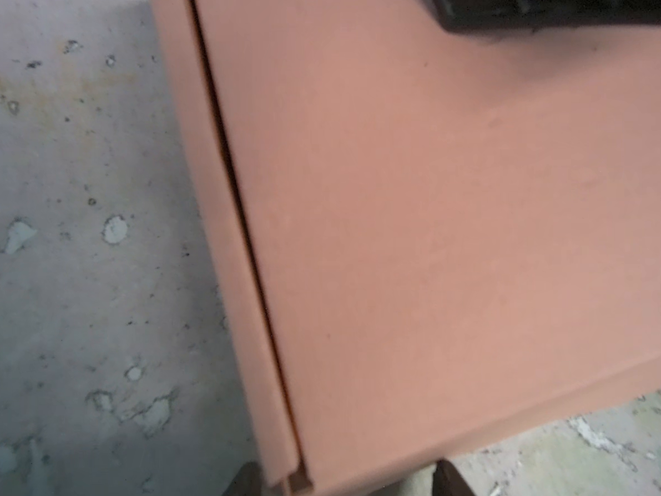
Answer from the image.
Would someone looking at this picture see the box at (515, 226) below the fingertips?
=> No.
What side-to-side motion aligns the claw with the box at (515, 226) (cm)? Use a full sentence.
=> Relative to the jaws, the side-to-side position of the box at (515, 226) is 3.9 cm to the right.
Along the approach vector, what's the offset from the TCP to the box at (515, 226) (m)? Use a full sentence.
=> Moving straight along its axis, the tool tip reaches the level of the box at (515, 226) after 0.015 m.
